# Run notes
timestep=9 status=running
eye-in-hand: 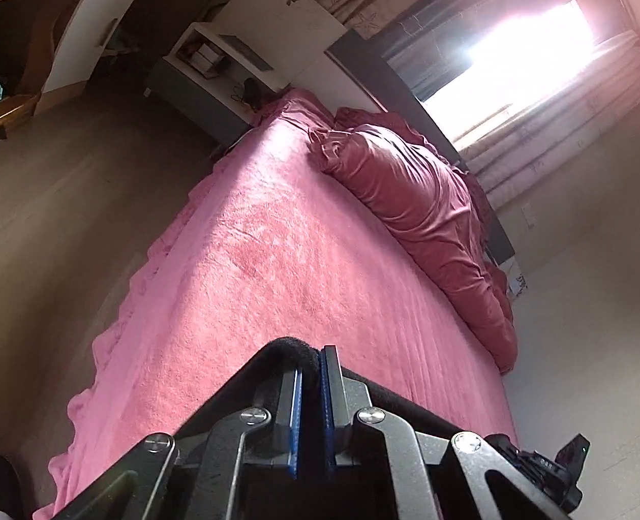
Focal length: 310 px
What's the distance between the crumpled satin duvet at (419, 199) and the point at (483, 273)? ~0.65 metres
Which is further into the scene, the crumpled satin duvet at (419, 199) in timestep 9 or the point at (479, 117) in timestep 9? The point at (479, 117) in timestep 9 is the farther one.
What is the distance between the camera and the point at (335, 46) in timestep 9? I'd say 1.29 metres.
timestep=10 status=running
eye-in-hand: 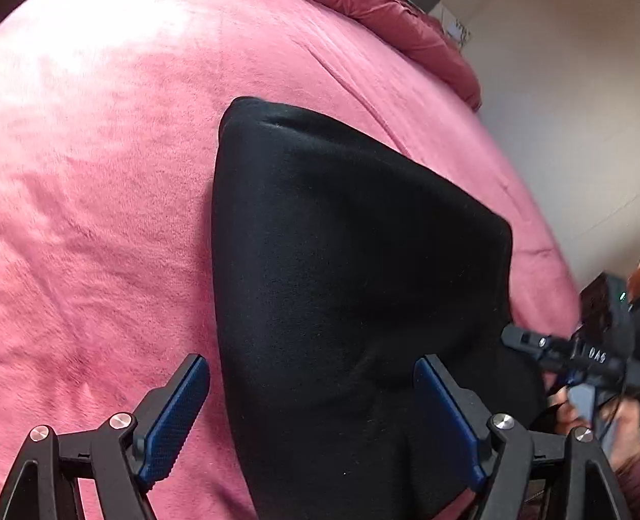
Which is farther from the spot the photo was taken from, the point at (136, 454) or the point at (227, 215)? Looks like the point at (227, 215).
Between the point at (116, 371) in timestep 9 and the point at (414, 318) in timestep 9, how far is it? It's about 0.74 metres.
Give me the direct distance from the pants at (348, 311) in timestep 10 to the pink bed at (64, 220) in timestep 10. Best guess: 0.18 metres.
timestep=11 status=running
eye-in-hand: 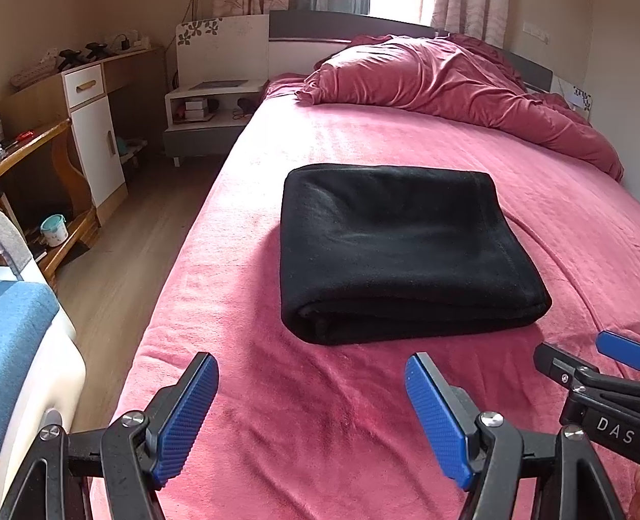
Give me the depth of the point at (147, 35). That's 1.39 metres.
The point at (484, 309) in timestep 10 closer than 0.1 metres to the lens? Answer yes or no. no
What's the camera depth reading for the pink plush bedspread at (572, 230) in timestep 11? Depth: 0.49 metres.
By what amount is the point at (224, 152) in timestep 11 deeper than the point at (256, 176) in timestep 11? That's about 1.02 metres.
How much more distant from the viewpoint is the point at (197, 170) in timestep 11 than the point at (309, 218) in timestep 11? Roughly 1.32 metres farther from the camera.
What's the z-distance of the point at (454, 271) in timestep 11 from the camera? Its depth is about 0.27 metres.
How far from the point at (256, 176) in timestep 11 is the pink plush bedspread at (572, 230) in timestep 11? Roughly 0.65 metres in a straight line.
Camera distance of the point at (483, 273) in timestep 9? About 1.39 metres from the camera.
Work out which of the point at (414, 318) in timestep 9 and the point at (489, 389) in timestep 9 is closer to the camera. Going with the point at (414, 318) in timestep 9.
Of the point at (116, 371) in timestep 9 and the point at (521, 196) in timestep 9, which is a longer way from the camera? The point at (521, 196) in timestep 9 is further.
